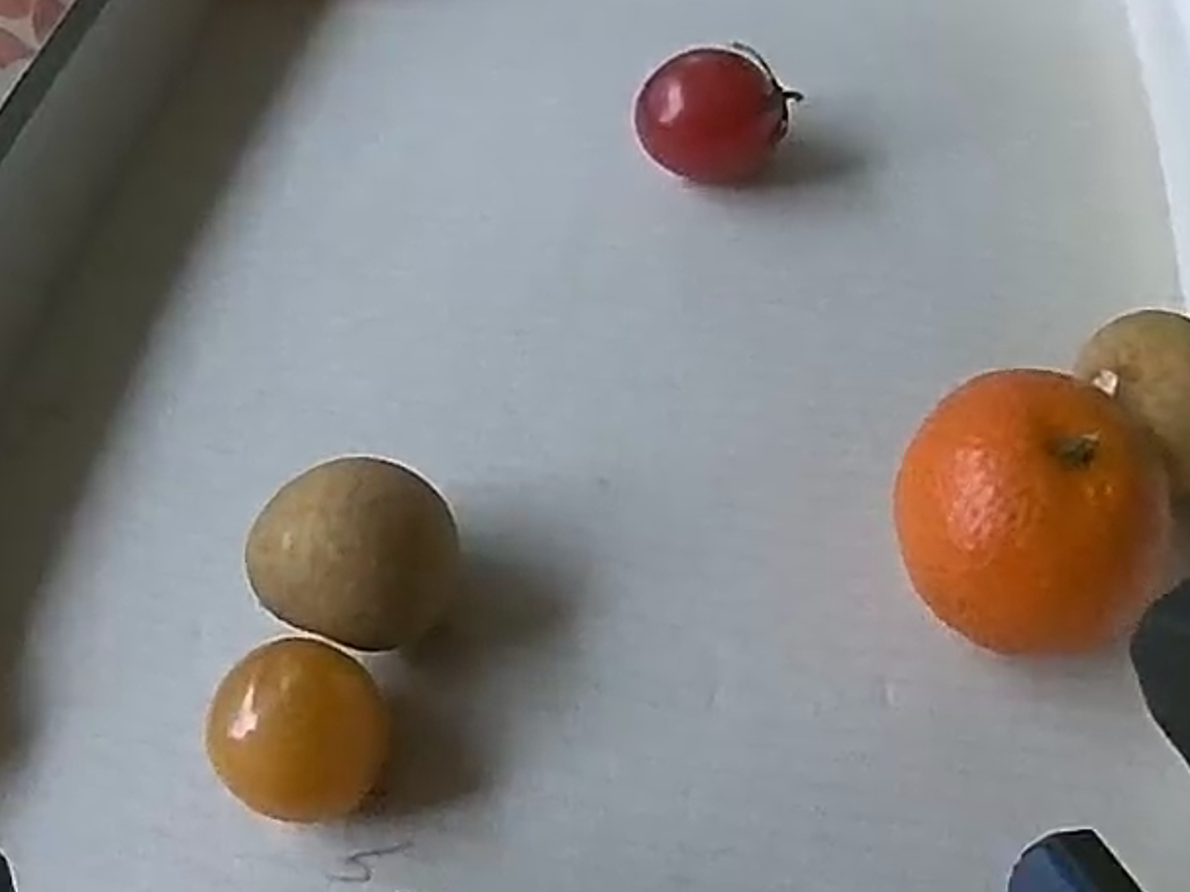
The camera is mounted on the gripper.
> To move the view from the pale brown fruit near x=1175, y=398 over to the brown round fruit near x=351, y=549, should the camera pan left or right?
left
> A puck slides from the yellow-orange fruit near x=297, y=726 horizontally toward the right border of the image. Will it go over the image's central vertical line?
yes
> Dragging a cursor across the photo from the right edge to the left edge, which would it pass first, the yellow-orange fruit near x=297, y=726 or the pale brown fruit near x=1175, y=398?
the pale brown fruit
